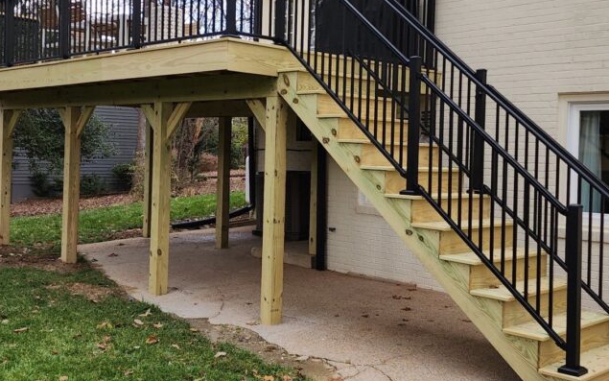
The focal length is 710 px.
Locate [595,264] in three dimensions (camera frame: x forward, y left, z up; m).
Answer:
(6.71, -2.71, -0.68)

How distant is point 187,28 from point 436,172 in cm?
275

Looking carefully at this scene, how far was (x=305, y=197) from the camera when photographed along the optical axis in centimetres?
1157

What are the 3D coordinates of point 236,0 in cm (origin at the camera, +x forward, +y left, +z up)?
(614, 60, 167)

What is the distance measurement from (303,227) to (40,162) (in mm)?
13974

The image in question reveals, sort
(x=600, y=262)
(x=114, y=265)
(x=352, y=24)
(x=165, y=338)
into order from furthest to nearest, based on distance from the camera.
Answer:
(x=114, y=265) → (x=352, y=24) → (x=165, y=338) → (x=600, y=262)

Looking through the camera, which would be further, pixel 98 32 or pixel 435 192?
pixel 98 32

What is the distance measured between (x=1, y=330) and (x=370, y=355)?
3.14 meters

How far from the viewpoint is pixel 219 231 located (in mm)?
11148

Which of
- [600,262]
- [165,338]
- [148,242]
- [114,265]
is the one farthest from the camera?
[148,242]

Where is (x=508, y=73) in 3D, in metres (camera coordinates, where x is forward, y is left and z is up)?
(7.40, -2.14, 1.23)

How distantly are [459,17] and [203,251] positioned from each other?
5.20 meters

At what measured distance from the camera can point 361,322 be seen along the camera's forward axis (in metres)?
6.70

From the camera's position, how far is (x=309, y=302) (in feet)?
24.8

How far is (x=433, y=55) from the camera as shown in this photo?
25.6 feet

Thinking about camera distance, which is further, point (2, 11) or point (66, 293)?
point (2, 11)

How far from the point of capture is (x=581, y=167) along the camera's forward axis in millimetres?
5004

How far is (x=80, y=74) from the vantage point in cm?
790

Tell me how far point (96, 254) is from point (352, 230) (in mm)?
3752

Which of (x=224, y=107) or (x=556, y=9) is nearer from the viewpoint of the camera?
(x=556, y=9)

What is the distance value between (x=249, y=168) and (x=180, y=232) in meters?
2.12

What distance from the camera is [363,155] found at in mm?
5841

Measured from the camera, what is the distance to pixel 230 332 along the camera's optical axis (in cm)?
629
